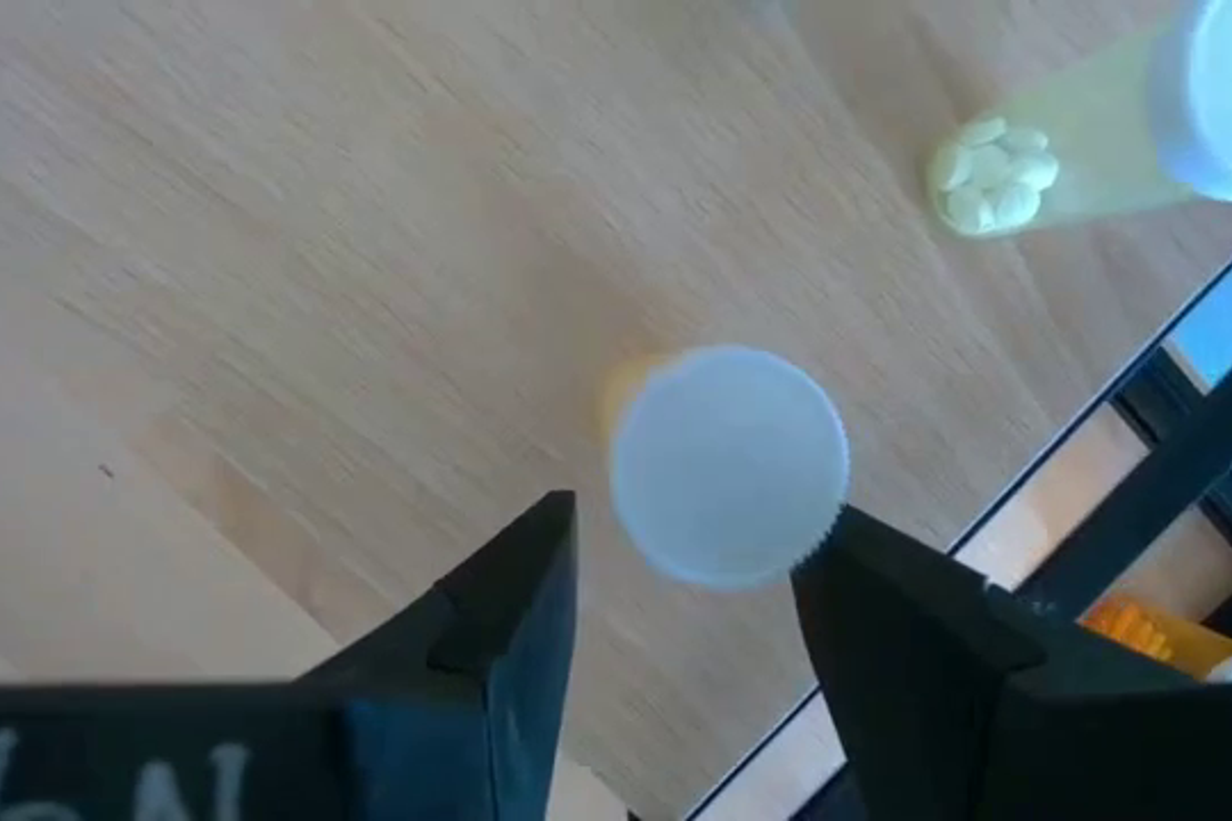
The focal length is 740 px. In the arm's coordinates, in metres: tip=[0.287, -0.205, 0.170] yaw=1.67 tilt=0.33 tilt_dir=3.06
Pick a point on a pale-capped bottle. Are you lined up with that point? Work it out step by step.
Pale-capped bottle: pixel (728, 464)
Spot straight below the gripper: (674, 533)
Error right in the picture ≈ 0.001 m
Error up in the picture ≈ 0.014 m
Picture right, in the arm's axes = (cos(yaw), sin(yaw)) = (cos(1.67), sin(1.67)) = (-0.099, 0.995)
Picture up, in the arm's axes = (-sin(yaw), cos(yaw)) = (-0.995, -0.099)
Move = error right × picture right + error up × picture up = 0.001 × (-0.099, 0.995) + 0.014 × (-0.995, -0.099) = (-0.014, 0.000) m
New position = tip + move = (0.287, -0.205) + (-0.014, 0.000) = (0.273, -0.205) m
Distance to move = √((-0.014)² + 0.000²) = 0.014 m
Lined up (within 0.02 m)? 0.014 < 0.02, so yes
